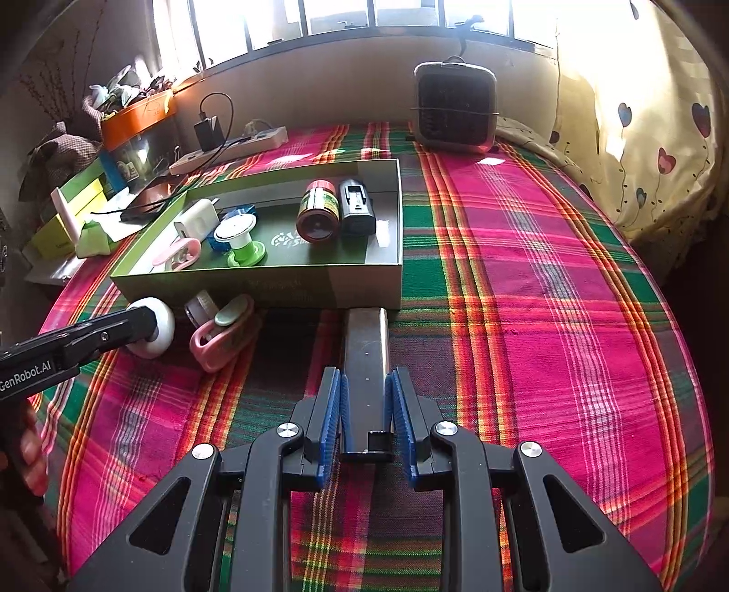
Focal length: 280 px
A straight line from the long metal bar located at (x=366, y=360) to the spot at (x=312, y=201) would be 13 cm long.
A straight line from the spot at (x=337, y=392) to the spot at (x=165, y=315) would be 13 cm long.
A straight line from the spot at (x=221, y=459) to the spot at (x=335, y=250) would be 17 cm long.
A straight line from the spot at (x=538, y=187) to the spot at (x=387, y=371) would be 30 cm long.
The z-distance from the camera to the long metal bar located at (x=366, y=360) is 13 cm.
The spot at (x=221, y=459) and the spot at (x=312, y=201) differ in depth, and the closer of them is the spot at (x=221, y=459).
